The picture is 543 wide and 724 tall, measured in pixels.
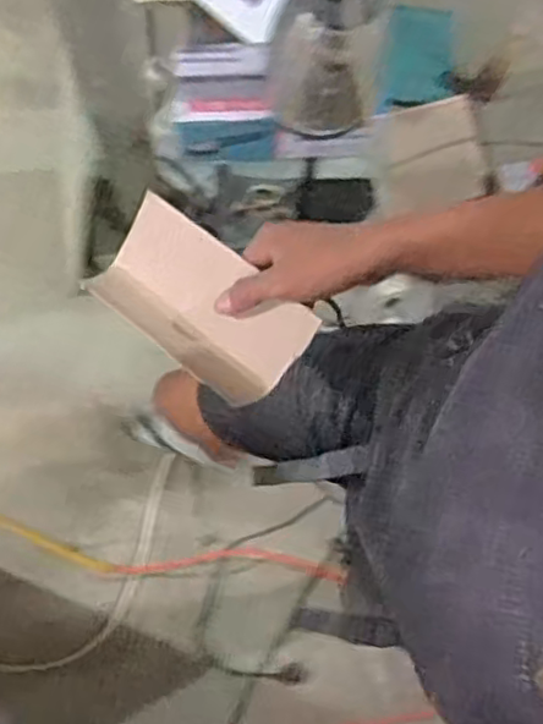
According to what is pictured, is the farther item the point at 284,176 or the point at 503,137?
the point at 503,137

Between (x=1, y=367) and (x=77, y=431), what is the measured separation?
8.34 inches

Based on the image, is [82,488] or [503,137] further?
[503,137]

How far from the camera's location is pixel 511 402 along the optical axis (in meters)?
0.360

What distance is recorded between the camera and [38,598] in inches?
60.01

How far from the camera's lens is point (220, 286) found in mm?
609

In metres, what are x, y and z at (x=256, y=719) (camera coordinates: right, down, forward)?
(-0.031, 0.730, 1.548)

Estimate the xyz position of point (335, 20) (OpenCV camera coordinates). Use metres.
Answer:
(0.072, -0.387, 0.878)

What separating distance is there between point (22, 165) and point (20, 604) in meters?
0.967

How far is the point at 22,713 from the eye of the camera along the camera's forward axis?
4.848ft

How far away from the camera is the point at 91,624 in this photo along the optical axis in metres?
1.535

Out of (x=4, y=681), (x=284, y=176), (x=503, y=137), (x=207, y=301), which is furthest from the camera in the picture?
(x=503, y=137)

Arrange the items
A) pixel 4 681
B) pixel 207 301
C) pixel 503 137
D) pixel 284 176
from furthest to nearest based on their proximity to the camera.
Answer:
pixel 503 137 → pixel 4 681 → pixel 284 176 → pixel 207 301

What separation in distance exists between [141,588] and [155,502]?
178 millimetres

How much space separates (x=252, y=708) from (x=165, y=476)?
1.653ft

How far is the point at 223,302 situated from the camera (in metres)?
0.597

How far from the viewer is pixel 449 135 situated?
169.6 centimetres

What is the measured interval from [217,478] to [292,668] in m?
0.415

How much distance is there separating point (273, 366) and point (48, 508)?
1080mm

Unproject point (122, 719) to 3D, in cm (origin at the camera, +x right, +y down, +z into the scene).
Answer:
(-29.7, 71.4, 150.1)

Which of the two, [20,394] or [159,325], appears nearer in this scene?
[159,325]

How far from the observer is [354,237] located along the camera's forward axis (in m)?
0.561

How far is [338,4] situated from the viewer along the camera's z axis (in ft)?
2.824
